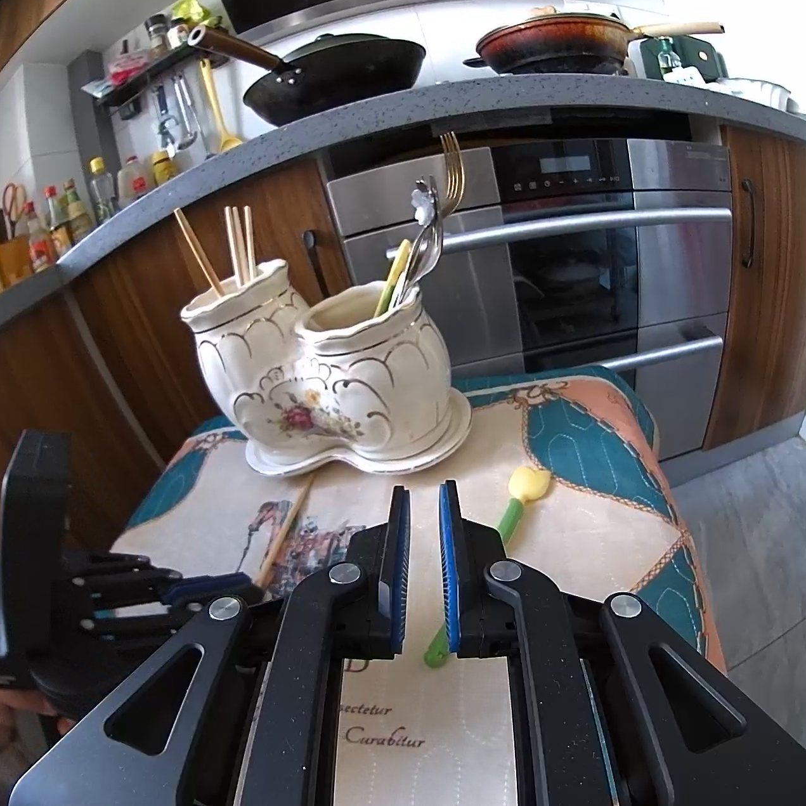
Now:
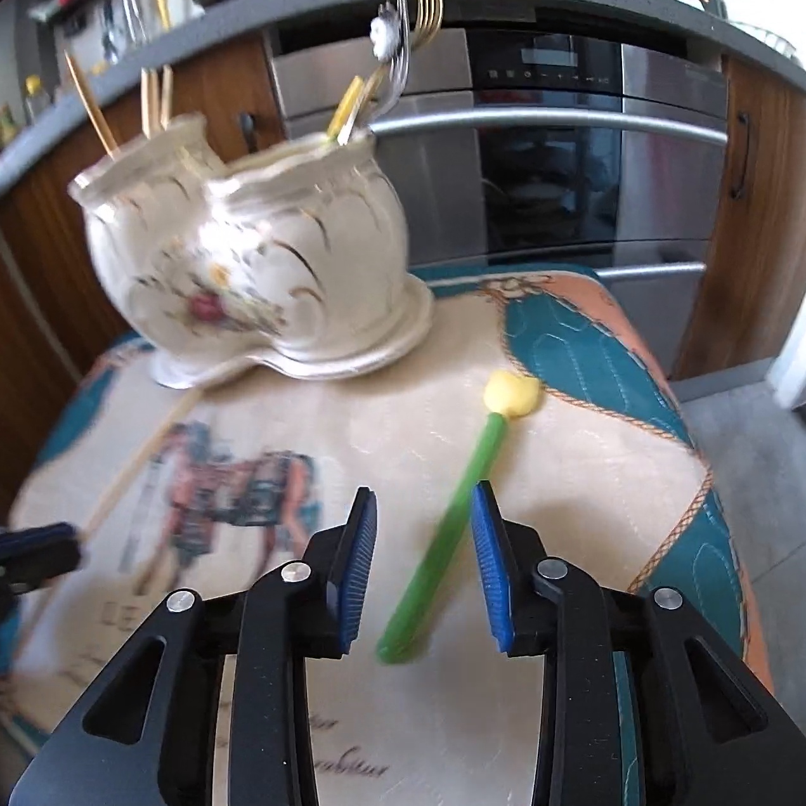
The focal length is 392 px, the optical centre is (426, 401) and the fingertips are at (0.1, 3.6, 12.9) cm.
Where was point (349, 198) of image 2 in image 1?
[406, 346]
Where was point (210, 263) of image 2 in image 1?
[306, 388]
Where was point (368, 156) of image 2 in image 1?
[418, 311]
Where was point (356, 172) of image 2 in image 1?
[410, 325]
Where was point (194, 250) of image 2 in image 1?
[292, 378]
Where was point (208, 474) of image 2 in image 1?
[299, 540]
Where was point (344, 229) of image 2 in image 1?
[403, 370]
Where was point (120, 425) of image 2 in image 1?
[213, 498]
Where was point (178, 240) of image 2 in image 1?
[279, 369]
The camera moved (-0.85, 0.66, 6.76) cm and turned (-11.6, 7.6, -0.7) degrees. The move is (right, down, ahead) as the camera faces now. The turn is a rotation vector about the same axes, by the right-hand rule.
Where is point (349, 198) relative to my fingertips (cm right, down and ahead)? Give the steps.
Same point in image 1: (406, 346)
Lens distortion: too large to triangulate
Estimated depth ~ 13.8 cm
Right of the camera ~ -3.0 cm
Down from the camera ~ -8.0 cm
From the fingertips = (right, down, depth) - fingertips = (-3.0, -8.0, 13.8) - (0.1, 3.6, 12.9) = (-3.1, -11.6, 0.9) cm
Would closing now pinch that exact spot? no
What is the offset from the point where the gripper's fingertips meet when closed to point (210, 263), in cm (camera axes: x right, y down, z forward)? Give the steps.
Same point in image 1: (306, 388)
Lens distortion: too large to triangulate
Estimated depth ~ 14.8 cm
Right of the camera ~ -9.6 cm
Down from the camera ~ -6.2 cm
From the fingertips = (right, down, depth) - fingertips = (-9.6, -6.2, 14.8) - (0.1, 3.6, 12.9) = (-9.7, -9.8, 1.9) cm
Would closing now pinch that exact spot? no
